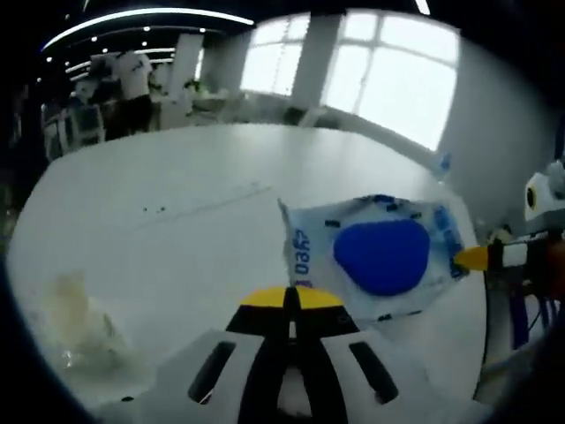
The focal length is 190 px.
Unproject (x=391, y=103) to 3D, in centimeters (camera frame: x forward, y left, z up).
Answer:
(177.6, -122.7, 125.5)

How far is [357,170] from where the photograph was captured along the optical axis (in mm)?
659

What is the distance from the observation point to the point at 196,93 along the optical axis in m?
2.315

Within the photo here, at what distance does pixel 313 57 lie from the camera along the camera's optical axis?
86.35 inches

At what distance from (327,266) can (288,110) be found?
8.348 feet

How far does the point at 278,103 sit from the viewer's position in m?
2.154

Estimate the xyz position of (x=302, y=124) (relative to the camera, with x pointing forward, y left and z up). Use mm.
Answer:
(1216, -85, 573)

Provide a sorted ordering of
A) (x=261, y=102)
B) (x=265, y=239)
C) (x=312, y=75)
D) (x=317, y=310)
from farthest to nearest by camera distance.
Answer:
(x=312, y=75), (x=261, y=102), (x=265, y=239), (x=317, y=310)

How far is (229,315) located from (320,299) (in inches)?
4.84

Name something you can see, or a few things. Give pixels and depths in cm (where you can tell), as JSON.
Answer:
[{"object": "crumpled clear wrapper", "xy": [79, 322]}, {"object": "clear plastic packet", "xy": [380, 256]}, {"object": "white table", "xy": [159, 203], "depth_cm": 27.0}, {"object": "bottle", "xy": [444, 163], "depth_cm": 100.1}]

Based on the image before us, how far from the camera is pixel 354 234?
158 millimetres

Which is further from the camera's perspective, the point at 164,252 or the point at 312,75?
the point at 312,75

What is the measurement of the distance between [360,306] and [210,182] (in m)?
0.349

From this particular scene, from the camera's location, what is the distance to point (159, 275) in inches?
6.75

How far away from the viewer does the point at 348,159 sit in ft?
2.457

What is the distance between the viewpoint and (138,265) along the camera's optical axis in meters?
0.169

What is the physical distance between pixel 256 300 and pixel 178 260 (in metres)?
0.164
